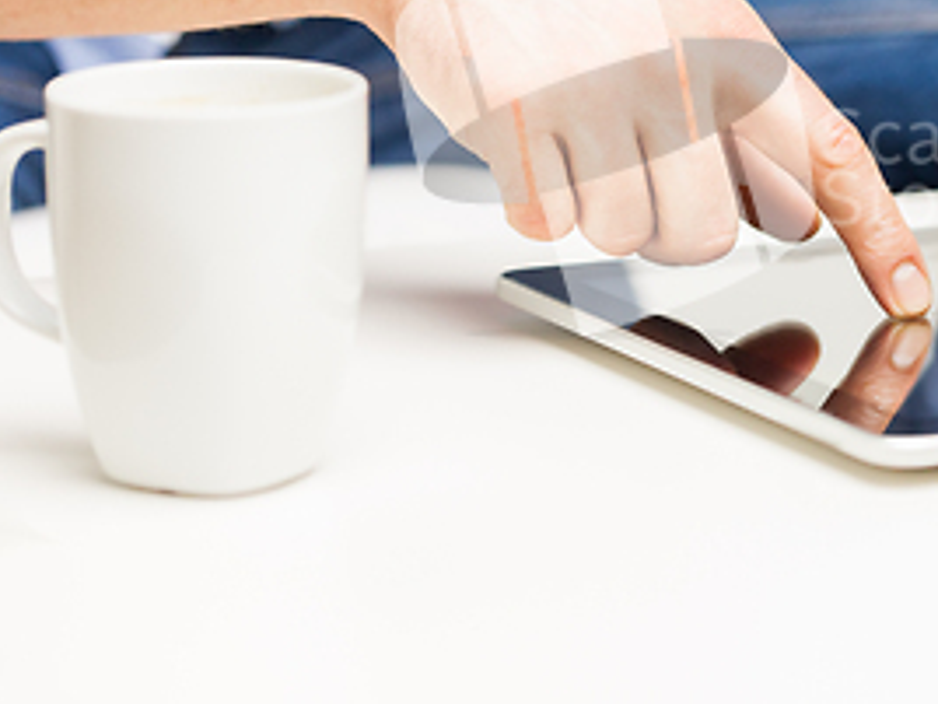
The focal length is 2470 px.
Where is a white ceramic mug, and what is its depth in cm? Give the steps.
Location: (194, 260)
Endpoints: (173, 61), (218, 492)
Size in pixels = sqrt((218 - 173)^2 + (492 - 61)^2) = 433 px
Real size: about 10.5 cm
Distance from the camera = focal length * real size / size in pixels = 2470 * 10.5 / 433 = 59.9 cm
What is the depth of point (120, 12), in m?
0.76
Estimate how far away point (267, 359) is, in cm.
60.7
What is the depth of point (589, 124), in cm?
69.8
